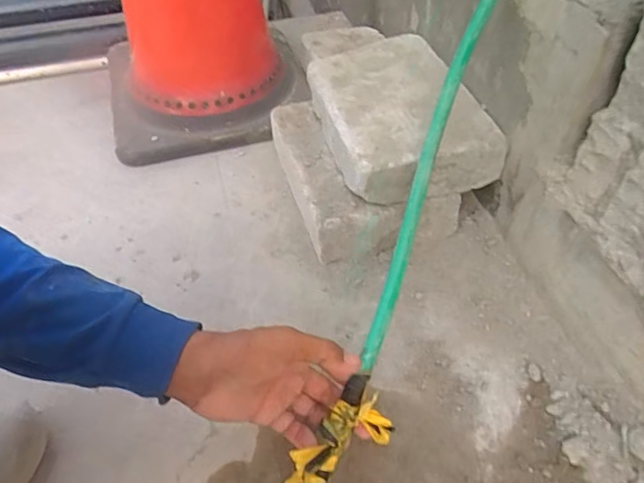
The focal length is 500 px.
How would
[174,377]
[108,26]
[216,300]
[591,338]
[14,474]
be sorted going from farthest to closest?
[108,26] > [216,300] > [591,338] > [14,474] > [174,377]

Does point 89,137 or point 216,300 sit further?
point 89,137

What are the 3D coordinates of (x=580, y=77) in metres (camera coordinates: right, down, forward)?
(0.248, -0.158, 0.479)

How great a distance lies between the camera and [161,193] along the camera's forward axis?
2.543 ft

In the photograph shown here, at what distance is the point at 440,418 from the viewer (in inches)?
21.22

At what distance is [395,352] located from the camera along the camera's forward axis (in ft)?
1.946

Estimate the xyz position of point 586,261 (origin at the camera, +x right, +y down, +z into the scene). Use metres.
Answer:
(0.279, 0.021, 0.527)

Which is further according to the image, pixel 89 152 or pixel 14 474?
pixel 89 152

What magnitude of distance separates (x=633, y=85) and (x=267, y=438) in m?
0.489

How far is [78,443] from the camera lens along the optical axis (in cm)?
52.7

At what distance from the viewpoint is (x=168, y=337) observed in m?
0.399

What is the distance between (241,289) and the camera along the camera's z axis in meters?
0.651

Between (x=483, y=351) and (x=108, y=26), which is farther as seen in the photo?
(x=108, y=26)

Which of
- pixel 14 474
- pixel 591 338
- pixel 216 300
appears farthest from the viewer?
pixel 216 300

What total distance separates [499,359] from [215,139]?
1.835 ft

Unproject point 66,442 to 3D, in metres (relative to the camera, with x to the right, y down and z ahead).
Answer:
(-0.270, 0.213, 0.527)

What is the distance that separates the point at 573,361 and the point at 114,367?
480 millimetres

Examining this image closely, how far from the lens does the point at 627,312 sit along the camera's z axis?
19.04 inches

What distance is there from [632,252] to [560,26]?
23.2 cm

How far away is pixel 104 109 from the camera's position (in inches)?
35.67

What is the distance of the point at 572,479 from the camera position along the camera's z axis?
0.486 m

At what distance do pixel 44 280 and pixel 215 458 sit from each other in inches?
10.03

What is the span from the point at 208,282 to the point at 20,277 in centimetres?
29.5
